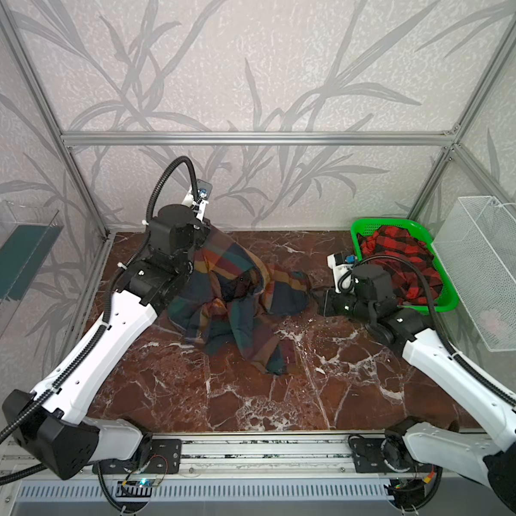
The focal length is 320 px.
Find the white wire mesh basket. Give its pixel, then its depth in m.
(502, 295), 0.807 m
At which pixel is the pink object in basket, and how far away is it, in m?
(491, 320), 0.756 m
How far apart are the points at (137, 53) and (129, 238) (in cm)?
64.2
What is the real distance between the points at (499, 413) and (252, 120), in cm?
88.0
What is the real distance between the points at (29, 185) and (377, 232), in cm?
112.5
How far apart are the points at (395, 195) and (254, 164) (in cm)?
54.9
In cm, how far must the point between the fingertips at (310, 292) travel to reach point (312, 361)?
23.7
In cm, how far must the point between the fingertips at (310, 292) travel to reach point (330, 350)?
24.6
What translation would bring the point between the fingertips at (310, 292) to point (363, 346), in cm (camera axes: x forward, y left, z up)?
13.5, -18.9, -17.7
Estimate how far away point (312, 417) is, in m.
0.818
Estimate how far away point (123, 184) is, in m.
1.121
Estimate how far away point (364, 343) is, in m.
0.952
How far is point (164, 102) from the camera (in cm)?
91.0
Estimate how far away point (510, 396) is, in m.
0.440
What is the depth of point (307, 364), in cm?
91.0
